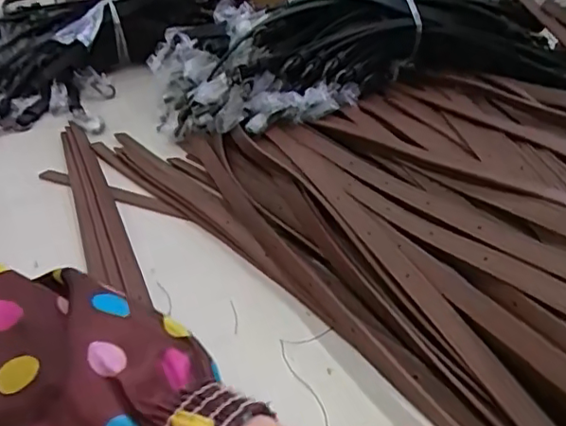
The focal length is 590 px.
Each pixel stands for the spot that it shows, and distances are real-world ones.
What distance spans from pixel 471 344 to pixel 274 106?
308 mm

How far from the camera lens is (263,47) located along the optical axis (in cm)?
61.6

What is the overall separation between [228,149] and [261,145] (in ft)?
0.172

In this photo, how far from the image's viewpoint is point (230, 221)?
0.501 m

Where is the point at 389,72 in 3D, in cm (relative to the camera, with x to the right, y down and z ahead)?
(11.9, -15.7, 64.9)

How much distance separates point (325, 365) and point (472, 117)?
0.272 m

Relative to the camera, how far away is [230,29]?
2.098 feet

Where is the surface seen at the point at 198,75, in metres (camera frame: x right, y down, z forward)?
(-0.095, -0.155, 0.656)

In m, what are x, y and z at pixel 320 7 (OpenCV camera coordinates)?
(0.041, -0.228, 0.641)

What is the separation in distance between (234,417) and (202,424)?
12 mm

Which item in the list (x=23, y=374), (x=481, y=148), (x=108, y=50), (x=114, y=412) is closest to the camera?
(x=114, y=412)

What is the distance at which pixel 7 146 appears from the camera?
26.50 inches

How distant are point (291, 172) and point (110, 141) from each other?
256mm

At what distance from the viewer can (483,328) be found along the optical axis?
333 millimetres

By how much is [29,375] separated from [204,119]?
1.332 feet

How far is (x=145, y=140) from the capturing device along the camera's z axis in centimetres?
66.5

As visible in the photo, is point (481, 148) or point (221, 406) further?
point (481, 148)

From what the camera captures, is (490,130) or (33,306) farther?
(490,130)

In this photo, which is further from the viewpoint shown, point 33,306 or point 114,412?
point 33,306

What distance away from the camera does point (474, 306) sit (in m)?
0.345

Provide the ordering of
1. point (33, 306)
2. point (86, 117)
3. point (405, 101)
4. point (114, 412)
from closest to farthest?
point (114, 412)
point (33, 306)
point (405, 101)
point (86, 117)

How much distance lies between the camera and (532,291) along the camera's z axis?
1.062ft

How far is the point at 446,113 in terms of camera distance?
540 millimetres
